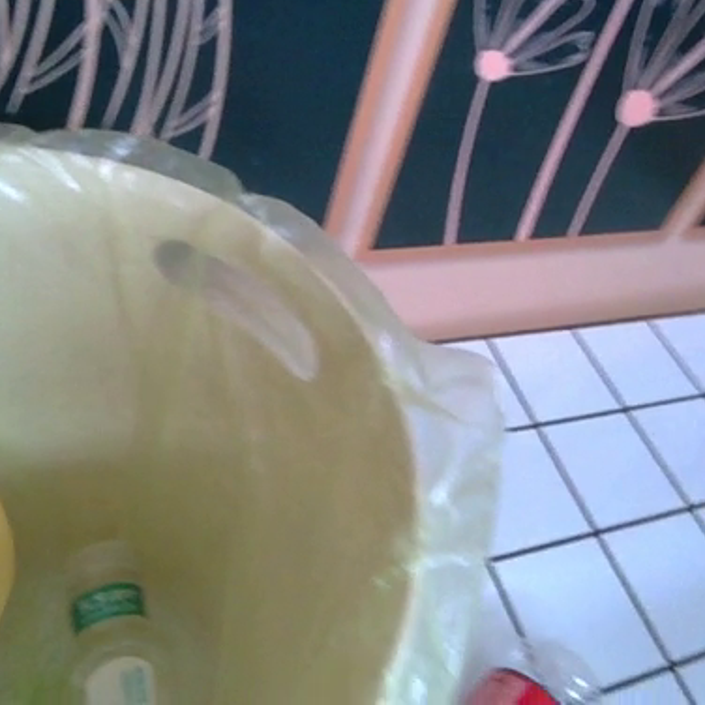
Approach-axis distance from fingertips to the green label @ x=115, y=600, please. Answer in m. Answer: around 0.212 m
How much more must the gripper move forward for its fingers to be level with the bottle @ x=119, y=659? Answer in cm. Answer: around 18.4 cm
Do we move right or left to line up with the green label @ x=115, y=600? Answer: left
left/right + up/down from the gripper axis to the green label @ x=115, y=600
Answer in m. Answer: left 0.141 m / down 0.279 m
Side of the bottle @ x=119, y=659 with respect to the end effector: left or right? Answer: left
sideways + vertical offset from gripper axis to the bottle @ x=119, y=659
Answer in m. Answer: left 0.131 m / down 0.288 m
